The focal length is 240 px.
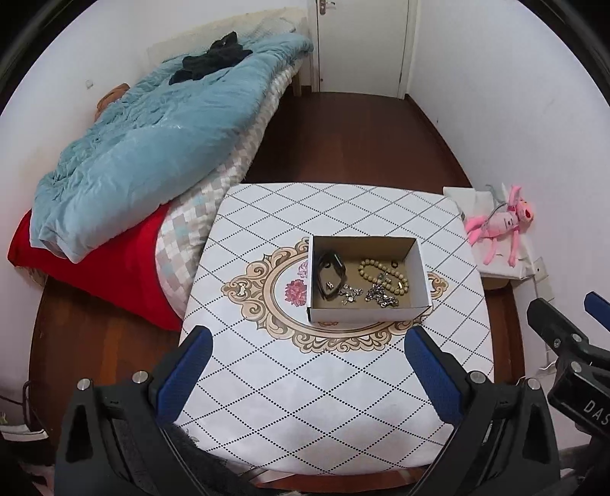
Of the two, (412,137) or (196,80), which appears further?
(412,137)

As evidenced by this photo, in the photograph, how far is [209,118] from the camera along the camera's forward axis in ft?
1.575

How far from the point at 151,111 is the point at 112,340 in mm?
1040

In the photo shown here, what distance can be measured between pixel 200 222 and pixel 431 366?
1.666 ft

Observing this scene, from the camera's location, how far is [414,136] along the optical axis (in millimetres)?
1431

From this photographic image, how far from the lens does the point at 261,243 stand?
0.443 m

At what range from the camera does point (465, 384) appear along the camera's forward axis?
0.061 meters

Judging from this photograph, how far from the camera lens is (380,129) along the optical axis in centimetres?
145.3

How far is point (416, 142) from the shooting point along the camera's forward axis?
1.380 meters

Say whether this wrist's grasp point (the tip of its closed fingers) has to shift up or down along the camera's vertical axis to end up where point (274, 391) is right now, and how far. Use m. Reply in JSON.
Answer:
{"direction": "down", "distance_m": 0.163}

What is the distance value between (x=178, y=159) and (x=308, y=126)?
1.314 meters

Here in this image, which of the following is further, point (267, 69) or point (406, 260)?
point (267, 69)

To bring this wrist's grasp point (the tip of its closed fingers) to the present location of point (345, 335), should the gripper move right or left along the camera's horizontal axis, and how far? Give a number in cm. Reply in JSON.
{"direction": "right", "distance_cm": 6.2}

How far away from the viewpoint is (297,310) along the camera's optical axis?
37.5cm

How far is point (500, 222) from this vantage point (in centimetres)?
67.2

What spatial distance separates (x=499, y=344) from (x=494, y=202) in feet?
1.986

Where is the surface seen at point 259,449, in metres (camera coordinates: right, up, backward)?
(-0.071, -0.284, -0.259)

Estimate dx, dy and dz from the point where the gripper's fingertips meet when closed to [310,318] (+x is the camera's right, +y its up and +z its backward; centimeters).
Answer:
(0.6, -5.6, -22.0)

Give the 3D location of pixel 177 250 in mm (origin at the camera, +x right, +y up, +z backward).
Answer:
(-263, 19, -427)

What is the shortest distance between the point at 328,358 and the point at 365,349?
5.8 centimetres

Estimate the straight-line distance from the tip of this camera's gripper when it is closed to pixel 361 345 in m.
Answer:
0.248

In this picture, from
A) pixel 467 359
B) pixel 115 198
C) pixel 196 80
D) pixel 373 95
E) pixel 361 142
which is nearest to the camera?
pixel 467 359

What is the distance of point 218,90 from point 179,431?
2.820ft

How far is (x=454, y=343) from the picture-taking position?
0.327 m

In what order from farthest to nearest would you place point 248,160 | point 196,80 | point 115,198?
point 196,80
point 248,160
point 115,198

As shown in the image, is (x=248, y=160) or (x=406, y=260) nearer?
(x=406, y=260)

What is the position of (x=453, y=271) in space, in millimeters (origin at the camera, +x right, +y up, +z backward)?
(289, -24, -395)
